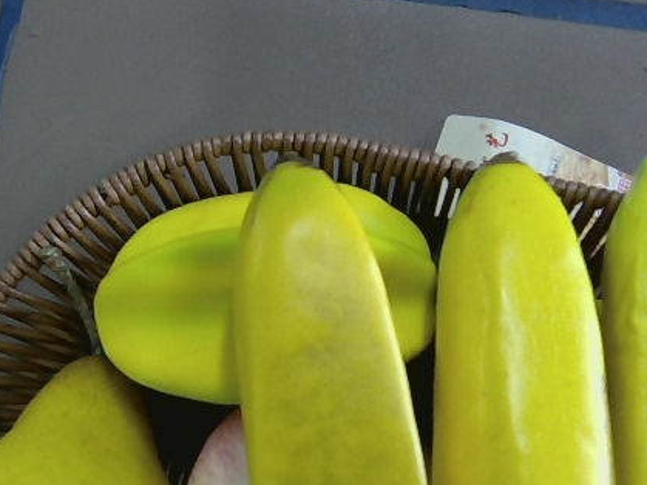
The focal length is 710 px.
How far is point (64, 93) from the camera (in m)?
0.281
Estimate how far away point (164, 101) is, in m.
0.276
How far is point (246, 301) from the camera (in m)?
0.162
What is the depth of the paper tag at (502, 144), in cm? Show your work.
Actual size ≈ 5.9 cm
Opposite edges: (442, 132), (608, 165)
Size in pixels = √((608 - 442)² + (165 - 132)²) = 169 px
Distance = focal length · actual size / size in pixels = 710 · 5.9 / 169 = 24.8 cm
